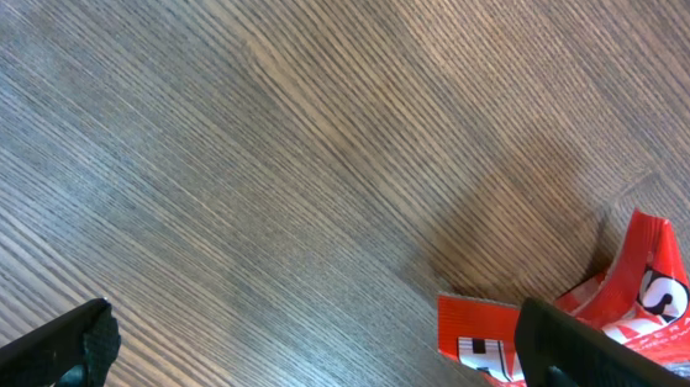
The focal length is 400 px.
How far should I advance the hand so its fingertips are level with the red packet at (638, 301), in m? 0.046
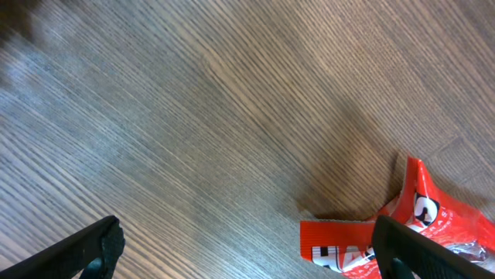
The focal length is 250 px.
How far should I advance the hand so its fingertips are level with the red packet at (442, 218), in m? 0.058
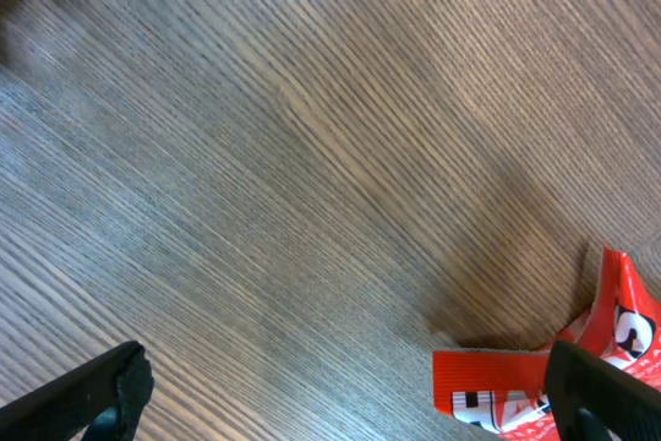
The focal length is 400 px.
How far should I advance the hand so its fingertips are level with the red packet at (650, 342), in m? 0.058
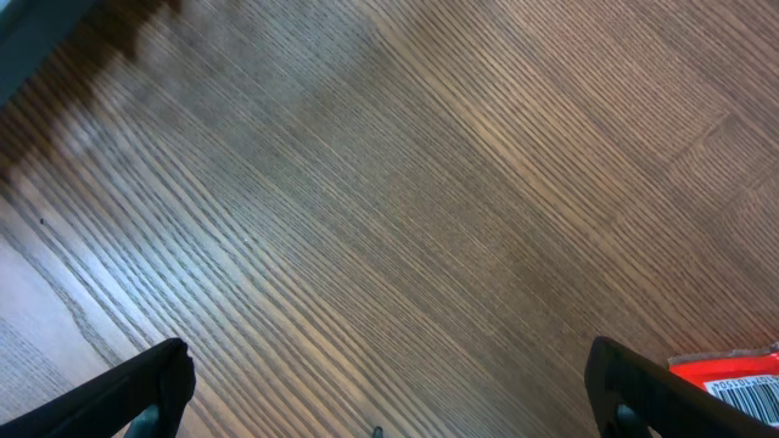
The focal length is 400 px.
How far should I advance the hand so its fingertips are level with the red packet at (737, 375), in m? 0.078
